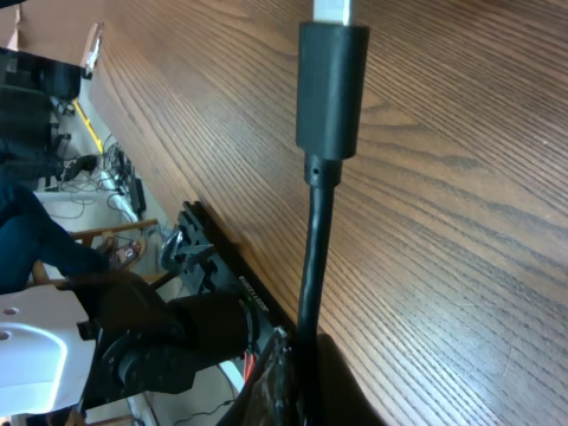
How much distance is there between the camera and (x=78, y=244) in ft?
5.79

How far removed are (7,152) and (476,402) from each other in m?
3.62

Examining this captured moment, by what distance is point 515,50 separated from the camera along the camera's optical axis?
21.7 cm

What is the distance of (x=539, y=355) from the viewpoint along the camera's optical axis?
0.21 metres

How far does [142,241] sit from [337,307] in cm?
206.0

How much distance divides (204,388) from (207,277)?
1679mm

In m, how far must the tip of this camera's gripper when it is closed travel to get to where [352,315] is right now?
0.22

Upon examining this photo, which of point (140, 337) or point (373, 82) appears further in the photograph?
point (373, 82)

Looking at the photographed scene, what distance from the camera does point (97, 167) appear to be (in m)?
2.89

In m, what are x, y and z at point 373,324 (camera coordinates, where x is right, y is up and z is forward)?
(0.069, -0.085, 0.289)

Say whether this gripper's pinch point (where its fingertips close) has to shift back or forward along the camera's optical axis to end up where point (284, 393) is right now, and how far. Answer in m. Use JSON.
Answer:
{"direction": "back", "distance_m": 0.030}

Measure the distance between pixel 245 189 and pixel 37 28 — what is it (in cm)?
47.7

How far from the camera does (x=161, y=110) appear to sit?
1.703 ft

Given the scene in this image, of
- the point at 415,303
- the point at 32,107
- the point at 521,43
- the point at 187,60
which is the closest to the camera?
the point at 521,43

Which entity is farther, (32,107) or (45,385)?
(32,107)

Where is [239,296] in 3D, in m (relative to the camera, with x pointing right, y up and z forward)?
(-0.040, -0.076, 0.355)

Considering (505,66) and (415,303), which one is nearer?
(505,66)

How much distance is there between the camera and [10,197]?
65.93 inches

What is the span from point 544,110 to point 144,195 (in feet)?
7.71

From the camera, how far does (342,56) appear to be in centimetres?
8.0

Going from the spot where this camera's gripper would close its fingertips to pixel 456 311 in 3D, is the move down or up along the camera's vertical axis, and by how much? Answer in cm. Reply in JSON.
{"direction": "down", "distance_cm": 3.0}

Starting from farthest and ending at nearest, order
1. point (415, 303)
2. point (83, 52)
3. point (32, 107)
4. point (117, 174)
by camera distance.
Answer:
point (32, 107), point (117, 174), point (83, 52), point (415, 303)

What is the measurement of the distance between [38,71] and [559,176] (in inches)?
159.93

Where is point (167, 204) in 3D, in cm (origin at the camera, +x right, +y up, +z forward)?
(-15.0, 1.1, 51.0)

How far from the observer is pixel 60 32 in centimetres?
63.0

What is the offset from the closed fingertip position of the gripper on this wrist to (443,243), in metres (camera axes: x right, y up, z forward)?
(0.100, 0.014, 0.155)

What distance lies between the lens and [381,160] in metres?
0.28
